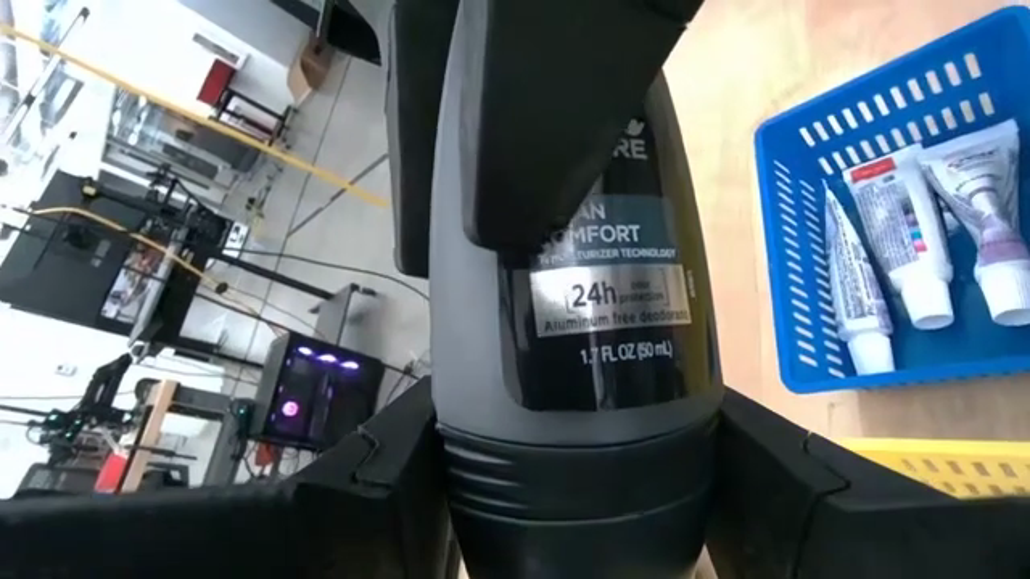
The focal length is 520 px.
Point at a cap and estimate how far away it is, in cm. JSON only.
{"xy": [924, 290], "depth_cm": 23.1}
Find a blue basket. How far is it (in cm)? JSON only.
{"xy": [953, 87], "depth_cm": 24.6}
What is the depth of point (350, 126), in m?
4.702
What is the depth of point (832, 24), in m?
0.347
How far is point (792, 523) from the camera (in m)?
0.062
